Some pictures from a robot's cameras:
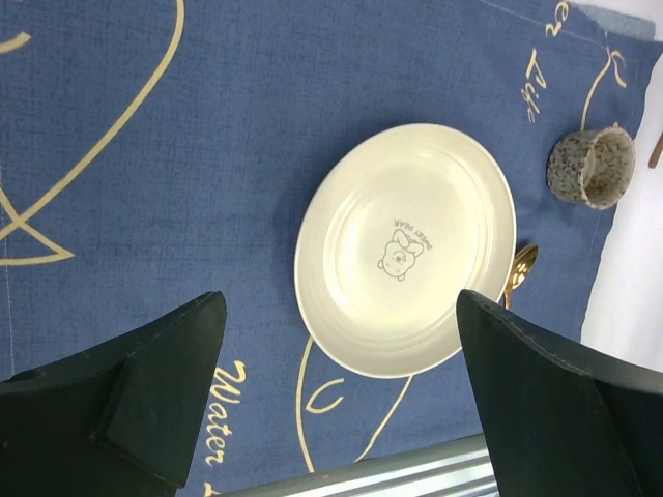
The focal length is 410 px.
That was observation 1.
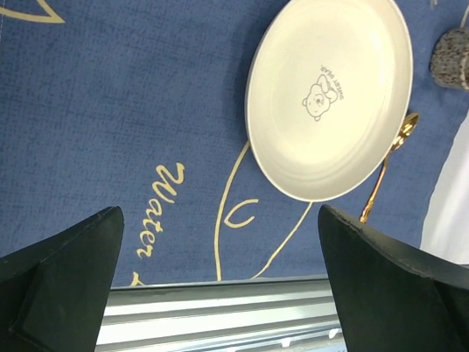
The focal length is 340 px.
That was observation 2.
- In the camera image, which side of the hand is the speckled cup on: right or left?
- Right
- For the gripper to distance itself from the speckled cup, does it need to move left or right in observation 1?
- Left
